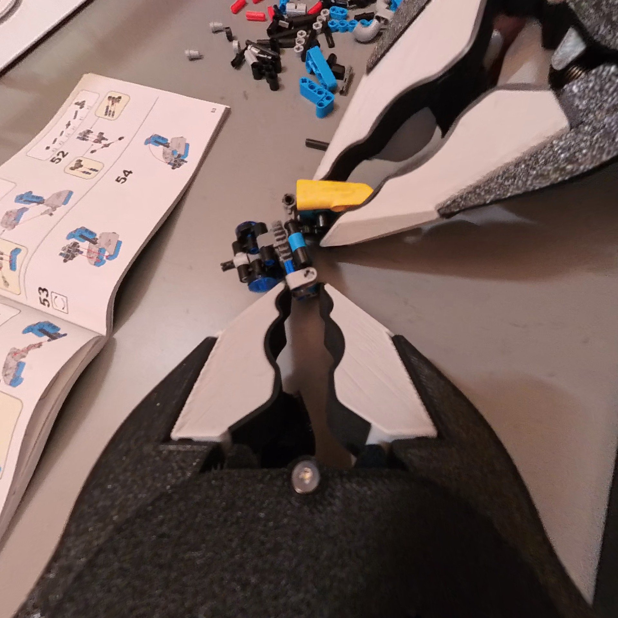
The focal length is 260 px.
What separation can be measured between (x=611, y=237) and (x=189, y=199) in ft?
0.88

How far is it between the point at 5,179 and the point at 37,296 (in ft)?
0.30

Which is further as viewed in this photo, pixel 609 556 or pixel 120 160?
pixel 120 160

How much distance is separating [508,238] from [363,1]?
0.23 metres

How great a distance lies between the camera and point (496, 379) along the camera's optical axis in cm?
14.1

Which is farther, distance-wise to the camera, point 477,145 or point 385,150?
point 385,150

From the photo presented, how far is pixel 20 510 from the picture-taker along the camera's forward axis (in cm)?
13.5

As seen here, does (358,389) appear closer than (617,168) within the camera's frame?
Yes

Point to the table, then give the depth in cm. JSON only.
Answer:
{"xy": [435, 334], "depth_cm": 14.8}

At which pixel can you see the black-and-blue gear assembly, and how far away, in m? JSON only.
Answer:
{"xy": [267, 254], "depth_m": 0.127}

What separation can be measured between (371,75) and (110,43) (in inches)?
10.08

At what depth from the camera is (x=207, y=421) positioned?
2.59 inches

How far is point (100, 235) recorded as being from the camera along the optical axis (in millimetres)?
160

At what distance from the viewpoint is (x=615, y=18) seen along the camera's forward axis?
66 mm

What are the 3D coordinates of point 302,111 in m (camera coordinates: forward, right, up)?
(0.192, -0.005, 0.147)

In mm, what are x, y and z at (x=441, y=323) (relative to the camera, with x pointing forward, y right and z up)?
(150, 77, -8)

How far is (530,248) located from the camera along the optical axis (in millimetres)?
158

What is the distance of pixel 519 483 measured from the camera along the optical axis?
0.178 ft

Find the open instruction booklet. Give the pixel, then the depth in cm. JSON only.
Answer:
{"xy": [100, 187], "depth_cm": 17.5}

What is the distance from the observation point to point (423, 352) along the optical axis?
0.15m
